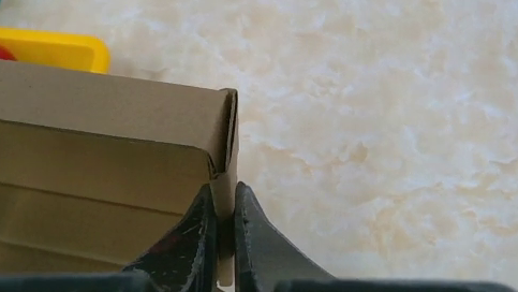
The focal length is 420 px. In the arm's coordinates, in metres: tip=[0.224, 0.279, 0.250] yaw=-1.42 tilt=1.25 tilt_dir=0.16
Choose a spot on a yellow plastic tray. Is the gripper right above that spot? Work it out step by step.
Yellow plastic tray: at (59, 49)
Spot straight below the gripper: (228, 193)
Error right in the image ≈ -0.160 m
Error up in the image ≈ 0.174 m
Image right, in the arm's axes = (cos(yaw), sin(yaw)) = (cos(-1.42), sin(-1.42)) = (0.150, -0.989)
Image up, in the arm's axes = (-sin(yaw), cos(yaw)) = (0.989, 0.150)
Move = error right · image right + error up · image up = -0.160 · (0.150, -0.989) + 0.174 · (0.989, 0.150) = (0.148, 0.184) m
Goal = tip + move = (0.224, 0.279) + (0.148, 0.184) = (0.372, 0.463) m
Length of the move = √(0.148² + 0.184²) = 0.236 m
Lined up (within 0.02 m)? 0.236 ≥ 0.02, so no
